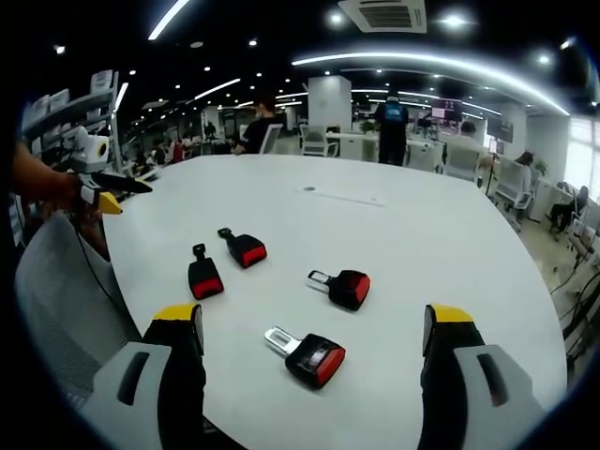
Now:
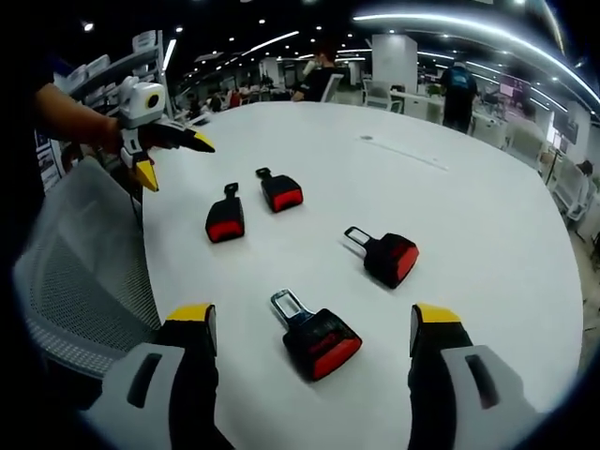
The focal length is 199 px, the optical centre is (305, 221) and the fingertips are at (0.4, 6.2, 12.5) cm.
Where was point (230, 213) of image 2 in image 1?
[207, 272]
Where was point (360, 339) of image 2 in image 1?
[343, 349]
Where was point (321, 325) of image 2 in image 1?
[311, 345]
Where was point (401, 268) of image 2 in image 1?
[359, 294]
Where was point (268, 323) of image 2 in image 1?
[267, 356]
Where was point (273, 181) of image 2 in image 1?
[237, 240]
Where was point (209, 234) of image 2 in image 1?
[193, 293]
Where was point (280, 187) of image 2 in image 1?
[246, 246]
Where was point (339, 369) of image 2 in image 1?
[334, 376]
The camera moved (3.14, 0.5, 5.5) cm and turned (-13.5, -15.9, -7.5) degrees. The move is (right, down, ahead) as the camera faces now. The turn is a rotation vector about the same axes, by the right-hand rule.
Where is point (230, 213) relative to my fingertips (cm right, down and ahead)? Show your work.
Same point in image 1: (207, 272)
Lens distortion: too large to triangulate
Depth: about 26.1 cm
Right of the camera: about -10.5 cm
Down from the camera: about -1.2 cm
From the fingertips = (right, down, depth) - fingertips = (-10.5, -1.2, 26.1) - (0.4, 6.2, 12.5) = (-10.9, -7.4, 13.6) cm
Would the fingertips close on that exact spot? no
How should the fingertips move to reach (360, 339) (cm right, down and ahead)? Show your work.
Same point in image 1: (343, 349)
Lens distortion: too large to triangulate
Depth: about 13.4 cm
Right of the camera: about 4.4 cm
Down from the camera: about 9.5 cm
From the fingertips = (right, down, depth) - fingertips = (4.4, 9.5, 13.4) - (0.4, 6.2, 12.5) = (4.0, 3.3, 0.9) cm
Would the fingertips close on that exact spot? no
